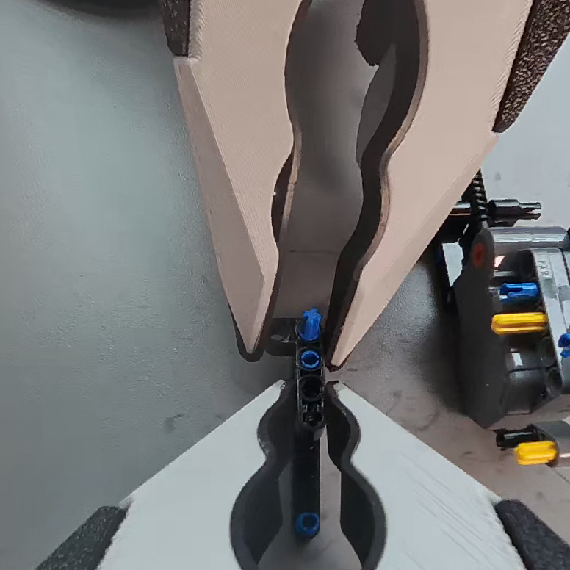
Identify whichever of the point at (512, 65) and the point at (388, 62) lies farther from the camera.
the point at (388, 62)

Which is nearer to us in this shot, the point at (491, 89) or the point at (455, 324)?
the point at (491, 89)

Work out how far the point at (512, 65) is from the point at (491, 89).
0.2 inches

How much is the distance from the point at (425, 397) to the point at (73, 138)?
5.3 inches

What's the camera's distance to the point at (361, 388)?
6.8 inches

